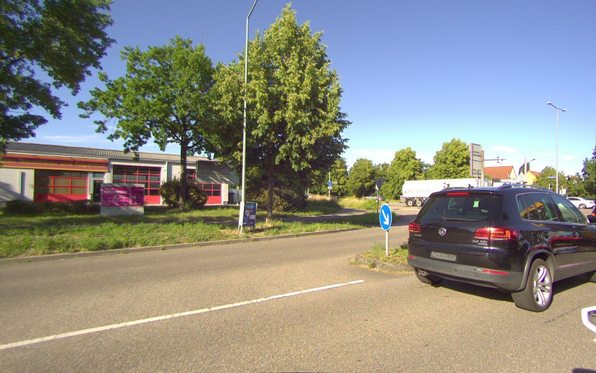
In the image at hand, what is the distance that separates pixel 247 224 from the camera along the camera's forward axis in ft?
38.6

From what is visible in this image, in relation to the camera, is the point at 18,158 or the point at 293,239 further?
the point at 18,158

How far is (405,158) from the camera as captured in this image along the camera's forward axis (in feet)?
230

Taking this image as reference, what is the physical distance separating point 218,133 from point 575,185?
7975 centimetres

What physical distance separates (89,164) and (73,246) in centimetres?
2158

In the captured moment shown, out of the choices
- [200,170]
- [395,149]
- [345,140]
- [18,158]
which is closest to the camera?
[345,140]

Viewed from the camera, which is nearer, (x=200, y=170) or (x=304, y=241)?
(x=304, y=241)

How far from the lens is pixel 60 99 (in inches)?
380

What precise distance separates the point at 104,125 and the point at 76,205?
458 centimetres

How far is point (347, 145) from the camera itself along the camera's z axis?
13462 mm

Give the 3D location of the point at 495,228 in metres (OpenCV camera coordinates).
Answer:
(2.56, 0.50, 4.00)

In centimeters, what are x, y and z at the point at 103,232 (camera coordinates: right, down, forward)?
(-628, 135, 975)

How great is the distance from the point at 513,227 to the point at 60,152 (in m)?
31.0

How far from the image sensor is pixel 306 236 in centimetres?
1185

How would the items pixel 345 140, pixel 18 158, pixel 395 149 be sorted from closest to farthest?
pixel 345 140, pixel 18 158, pixel 395 149

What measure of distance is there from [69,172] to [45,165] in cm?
163

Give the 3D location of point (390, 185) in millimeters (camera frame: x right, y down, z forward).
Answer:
(21543, -749, 73111)

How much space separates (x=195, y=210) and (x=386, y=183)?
214ft

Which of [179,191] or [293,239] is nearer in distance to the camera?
[293,239]

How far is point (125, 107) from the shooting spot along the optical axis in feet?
53.9

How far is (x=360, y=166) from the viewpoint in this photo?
79468mm

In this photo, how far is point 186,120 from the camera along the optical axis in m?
18.9

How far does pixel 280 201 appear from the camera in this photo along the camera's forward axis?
71.7ft
